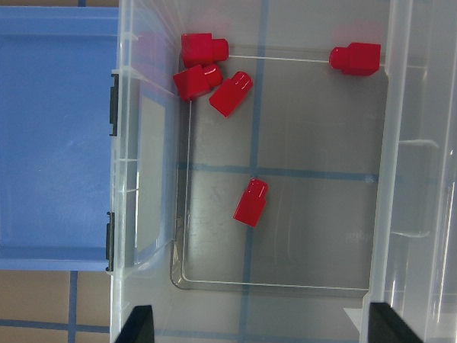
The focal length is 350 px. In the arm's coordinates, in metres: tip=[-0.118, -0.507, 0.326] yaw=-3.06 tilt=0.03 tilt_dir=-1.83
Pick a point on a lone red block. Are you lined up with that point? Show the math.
Lone red block: at (252, 203)
Where the gripper would land: (239, 212)
Error right in the picture ≈ 0.017 m
Error up in the picture ≈ 0.011 m
Picture right, in the arm's axes = (cos(yaw), sin(yaw)) = (cos(-3.06), sin(-3.06)) = (-0.997, -0.082)
Picture up, in the arm's axes = (-sin(yaw), cos(yaw)) = (0.082, -0.997)
Move = error right × picture right + error up × picture up = 0.017 × (-0.997, -0.082) + 0.011 × (0.082, -0.997) = (-0.016, -0.012) m
Goal = tip + move = (-0.118, -0.507) + (-0.016, -0.012) = (-0.134, -0.519) m
Distance to move = √((-0.016)² + (-0.012)²) = 0.02000 m
Lined up (within 0.02 m)? 0.02000 ≥ 0.02, so no
